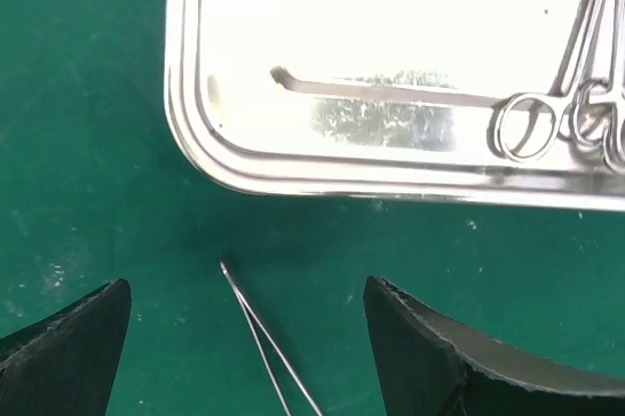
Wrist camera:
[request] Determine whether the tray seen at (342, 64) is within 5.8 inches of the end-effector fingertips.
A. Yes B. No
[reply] A. Yes
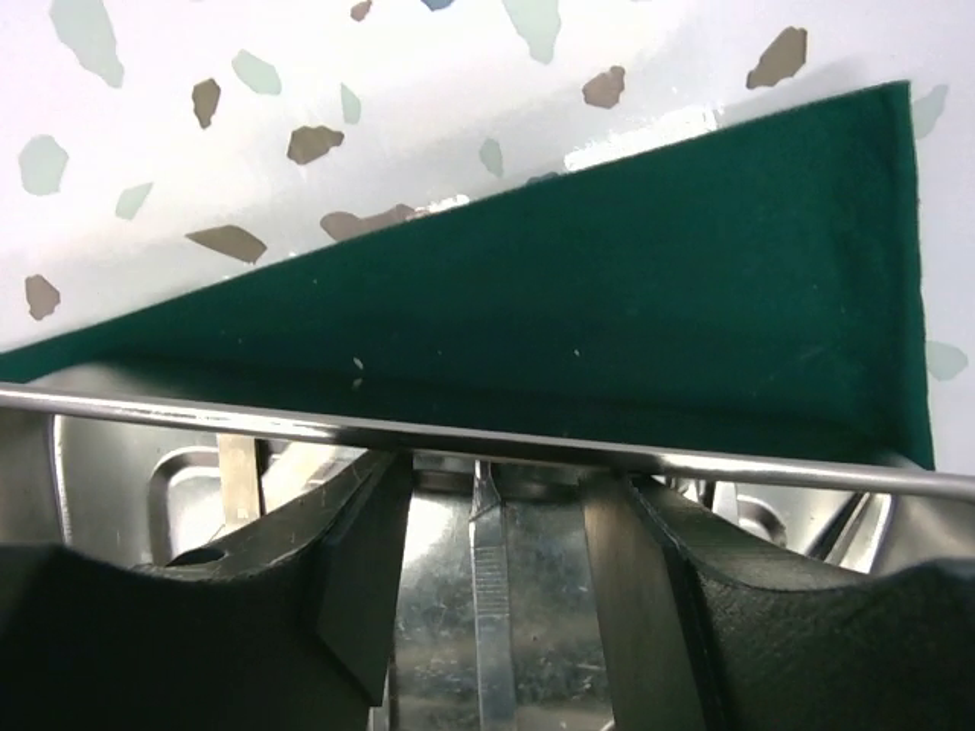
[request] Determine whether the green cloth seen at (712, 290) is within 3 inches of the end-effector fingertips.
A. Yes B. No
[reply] A. Yes
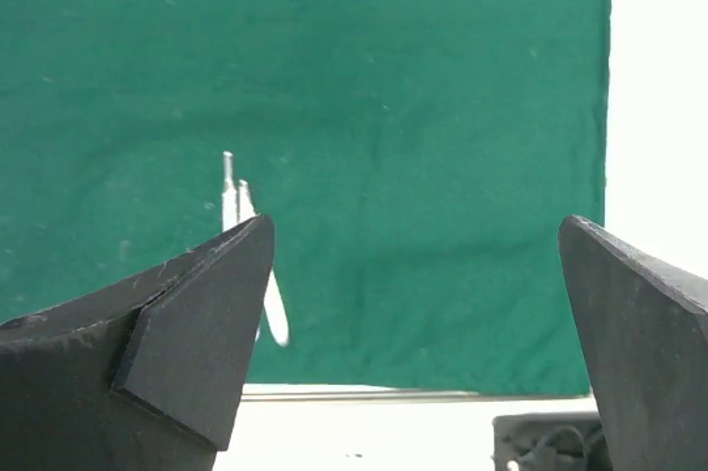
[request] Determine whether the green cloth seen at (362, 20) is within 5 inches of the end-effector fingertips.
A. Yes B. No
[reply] B. No
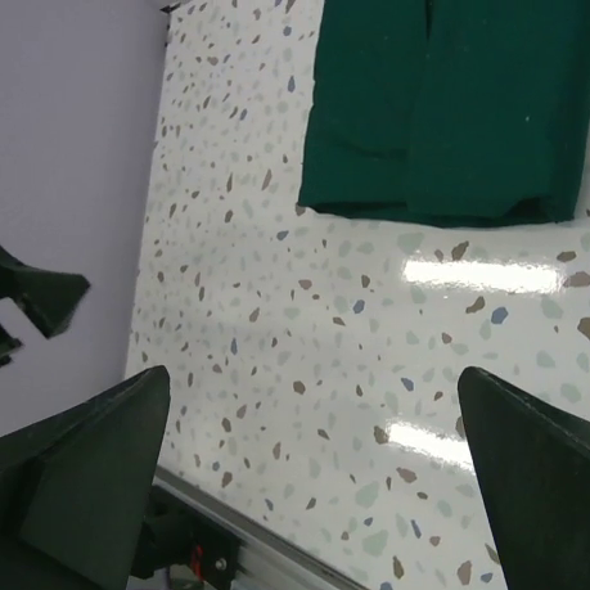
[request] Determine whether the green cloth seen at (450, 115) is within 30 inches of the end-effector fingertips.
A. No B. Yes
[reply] B. Yes
